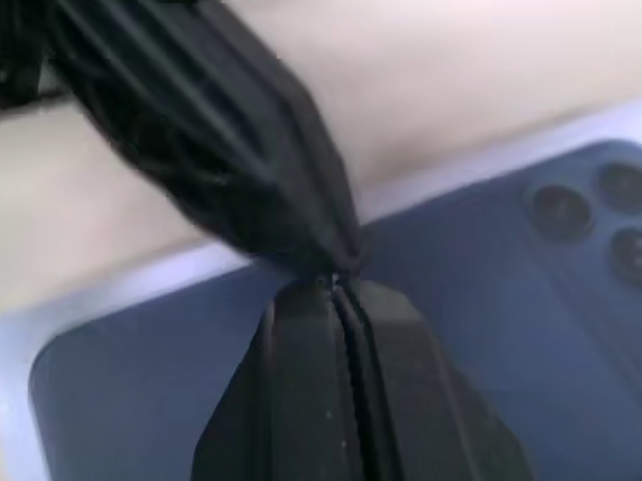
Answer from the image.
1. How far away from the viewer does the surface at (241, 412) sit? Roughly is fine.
About 7 centimetres.
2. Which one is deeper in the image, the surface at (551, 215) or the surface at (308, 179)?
The surface at (551, 215).
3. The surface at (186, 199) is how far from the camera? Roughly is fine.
About 12 centimetres.
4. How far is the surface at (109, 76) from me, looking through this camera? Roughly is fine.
About 12 centimetres.
